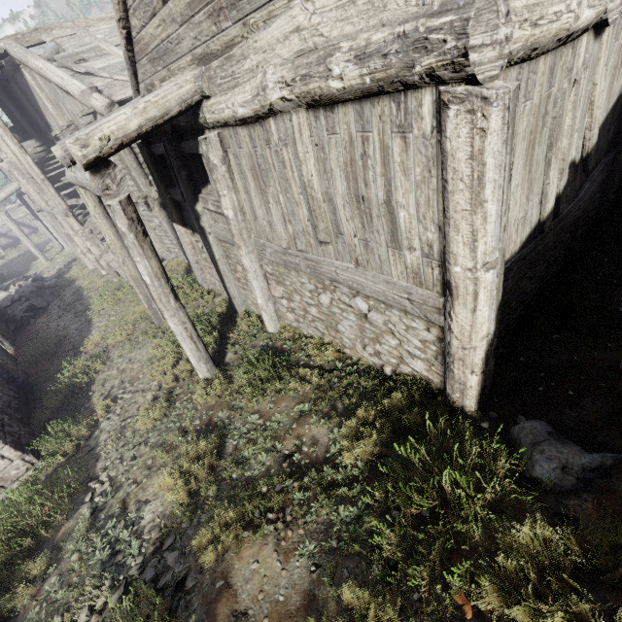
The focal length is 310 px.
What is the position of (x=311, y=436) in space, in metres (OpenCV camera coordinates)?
(0.01, 1.97, 4.86)

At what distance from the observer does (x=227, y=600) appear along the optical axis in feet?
10.9

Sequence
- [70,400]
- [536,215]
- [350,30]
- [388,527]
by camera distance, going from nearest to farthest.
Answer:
[350,30]
[388,527]
[536,215]
[70,400]

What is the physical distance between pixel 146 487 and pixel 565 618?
5866mm

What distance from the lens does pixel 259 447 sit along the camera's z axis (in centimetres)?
507

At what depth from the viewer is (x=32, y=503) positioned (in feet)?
19.0

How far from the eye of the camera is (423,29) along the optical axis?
7.64 feet

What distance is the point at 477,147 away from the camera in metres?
2.46

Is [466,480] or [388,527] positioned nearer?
[466,480]

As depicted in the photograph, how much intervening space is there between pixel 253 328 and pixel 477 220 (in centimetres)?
684

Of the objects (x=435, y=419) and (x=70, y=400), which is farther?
(x=70, y=400)

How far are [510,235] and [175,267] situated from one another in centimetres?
1403

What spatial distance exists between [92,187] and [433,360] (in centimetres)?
581

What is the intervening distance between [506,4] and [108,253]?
16.8m

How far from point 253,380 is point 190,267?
9.48m

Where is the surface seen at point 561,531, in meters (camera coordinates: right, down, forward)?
(1.94, 1.71, 2.42)

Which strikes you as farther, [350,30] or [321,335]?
[321,335]

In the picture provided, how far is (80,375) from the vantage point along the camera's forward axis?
9.77m

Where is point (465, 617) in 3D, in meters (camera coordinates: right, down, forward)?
(1.22, 2.43, 2.47)

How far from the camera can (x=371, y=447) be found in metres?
4.01

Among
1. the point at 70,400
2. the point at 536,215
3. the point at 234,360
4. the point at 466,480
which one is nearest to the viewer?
the point at 466,480

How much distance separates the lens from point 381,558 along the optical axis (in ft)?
10.0

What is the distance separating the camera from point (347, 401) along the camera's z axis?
16.5 feet
